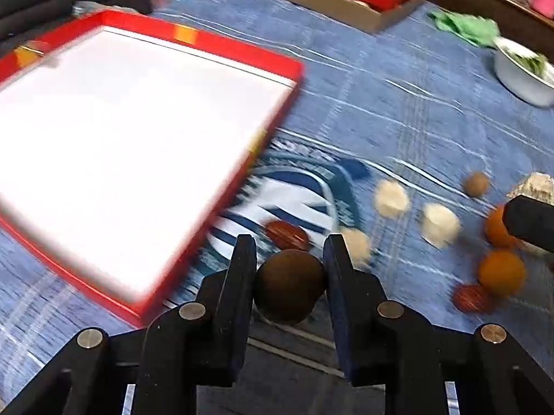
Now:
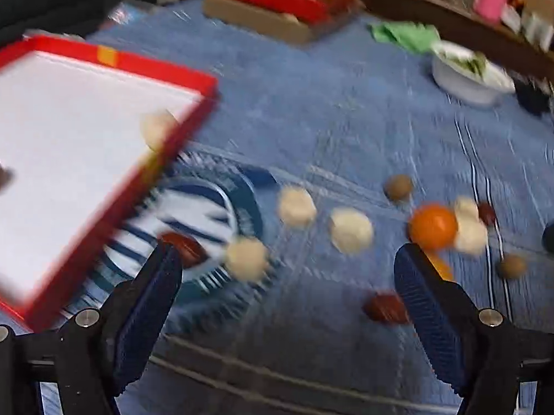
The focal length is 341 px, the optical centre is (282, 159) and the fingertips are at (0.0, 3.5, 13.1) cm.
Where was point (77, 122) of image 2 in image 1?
[162, 103]
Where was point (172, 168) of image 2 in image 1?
[268, 155]
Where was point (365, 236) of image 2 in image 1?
[451, 229]
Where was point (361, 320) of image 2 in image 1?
[450, 309]
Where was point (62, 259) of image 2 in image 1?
[177, 254]
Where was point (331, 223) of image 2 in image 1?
[422, 215]
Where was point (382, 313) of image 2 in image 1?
[466, 303]
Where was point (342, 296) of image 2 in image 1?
[432, 285]
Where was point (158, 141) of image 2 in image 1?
[257, 129]
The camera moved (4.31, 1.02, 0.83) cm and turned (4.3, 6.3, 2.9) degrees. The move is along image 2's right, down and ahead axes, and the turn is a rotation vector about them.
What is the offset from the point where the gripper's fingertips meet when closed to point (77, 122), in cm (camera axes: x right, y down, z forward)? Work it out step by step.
In image 1: (162, 103)
Lens distortion: too large to triangulate
Depth by eye ≈ 25.4 cm
Right of the camera ≈ -17.7 cm
Down from the camera ≈ -3.3 cm
Offset = (right, down, depth) − fingertips = (-17.7, -3.3, 25.4) − (0.0, 3.5, 13.1) = (-17.7, -6.8, 12.3) cm
Between the fingers? no
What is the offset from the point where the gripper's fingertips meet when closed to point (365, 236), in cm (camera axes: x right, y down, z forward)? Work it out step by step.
In image 1: (451, 229)
Lens distortion: too large to triangulate
Depth by eye ≈ 20.6 cm
Right of the camera ≈ 5.2 cm
Down from the camera ≈ 4.8 cm
Offset = (right, down, depth) − fingertips = (5.2, 4.8, 20.6) − (0.0, 3.5, 13.1) = (5.2, 1.3, 7.5) cm
Between the fingers? no
